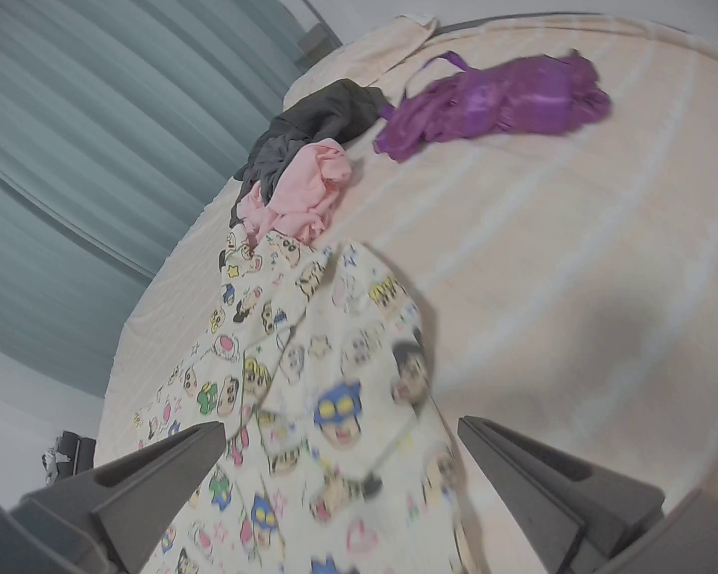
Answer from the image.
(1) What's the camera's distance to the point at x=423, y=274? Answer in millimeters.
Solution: 226 millimeters
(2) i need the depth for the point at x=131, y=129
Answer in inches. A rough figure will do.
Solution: 36 inches
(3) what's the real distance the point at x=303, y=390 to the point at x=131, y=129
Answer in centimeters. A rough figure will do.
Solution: 162 centimeters
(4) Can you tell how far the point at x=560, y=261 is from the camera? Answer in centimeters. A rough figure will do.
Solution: 16 centimeters
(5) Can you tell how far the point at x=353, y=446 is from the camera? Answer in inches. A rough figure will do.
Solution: 7 inches
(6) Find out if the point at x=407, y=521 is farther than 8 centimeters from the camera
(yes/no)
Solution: yes
